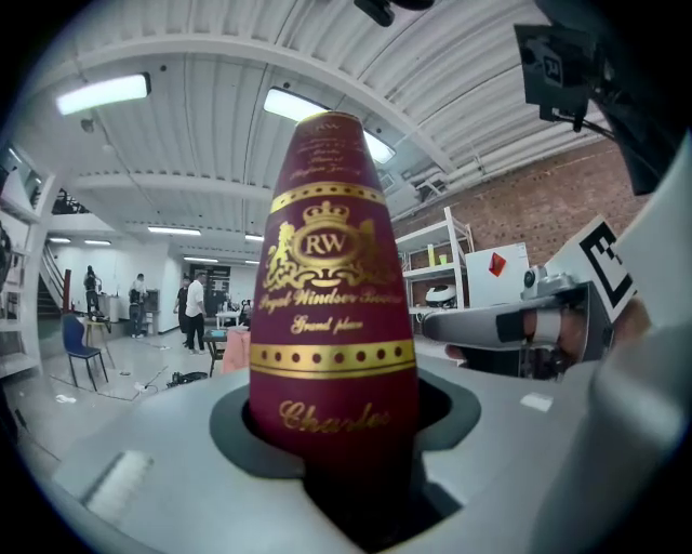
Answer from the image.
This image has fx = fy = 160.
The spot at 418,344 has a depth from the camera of 185.1 centimeters.
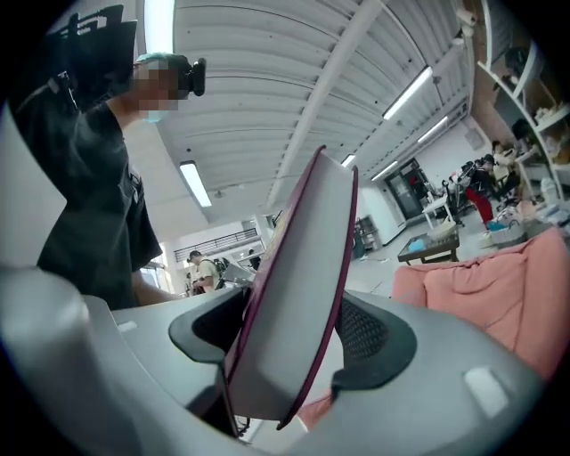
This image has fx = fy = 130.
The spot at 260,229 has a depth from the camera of 404.0 centimeters.
